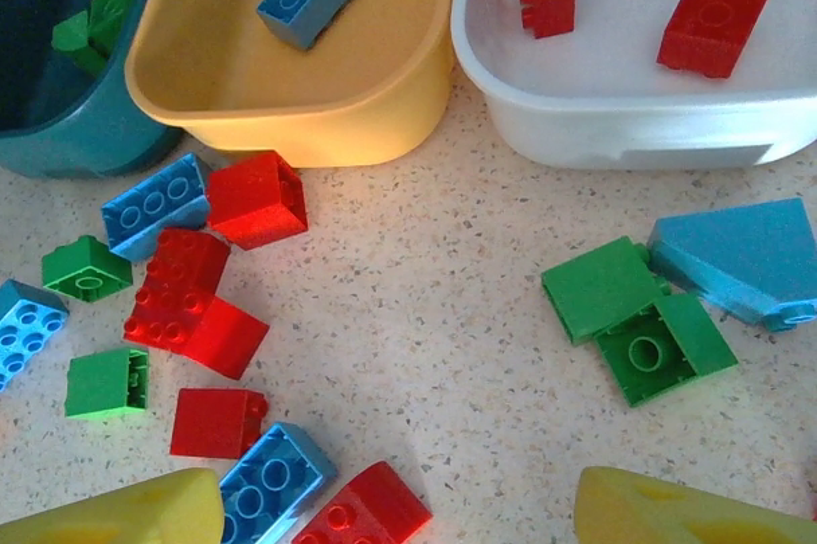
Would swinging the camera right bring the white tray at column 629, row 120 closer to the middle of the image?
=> yes
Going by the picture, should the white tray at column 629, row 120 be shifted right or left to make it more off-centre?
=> right
